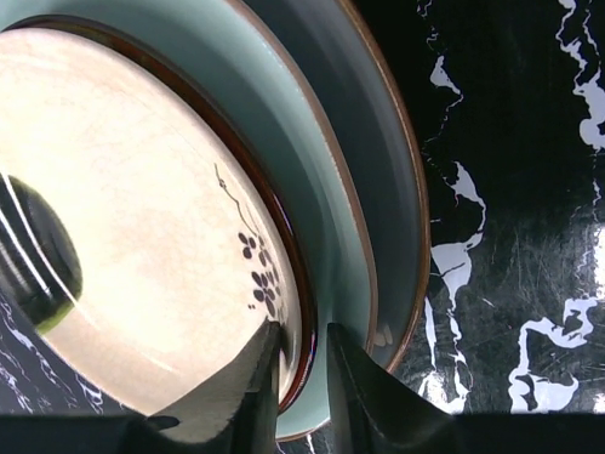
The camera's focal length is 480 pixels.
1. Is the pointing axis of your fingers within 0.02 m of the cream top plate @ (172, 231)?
no
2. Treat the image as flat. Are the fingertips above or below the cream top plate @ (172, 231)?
below
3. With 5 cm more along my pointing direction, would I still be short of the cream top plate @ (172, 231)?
no
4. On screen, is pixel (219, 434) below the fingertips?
yes
